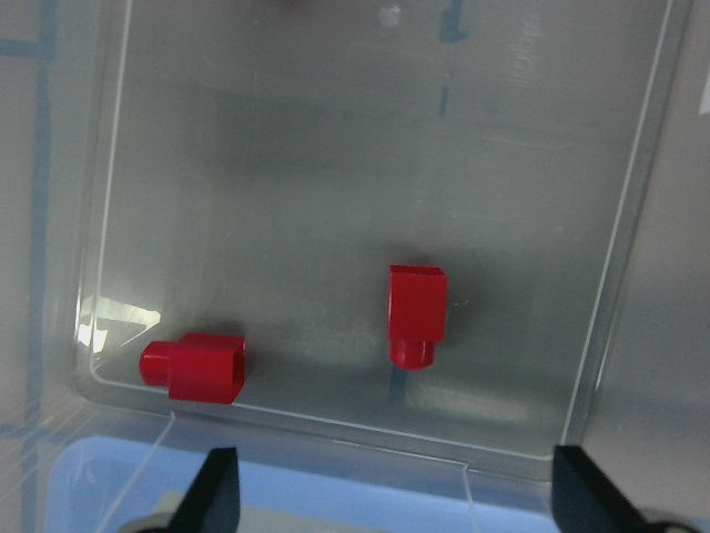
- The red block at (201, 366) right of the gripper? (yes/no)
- No.
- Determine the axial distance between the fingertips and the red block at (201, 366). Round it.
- I'd say 0.13 metres.
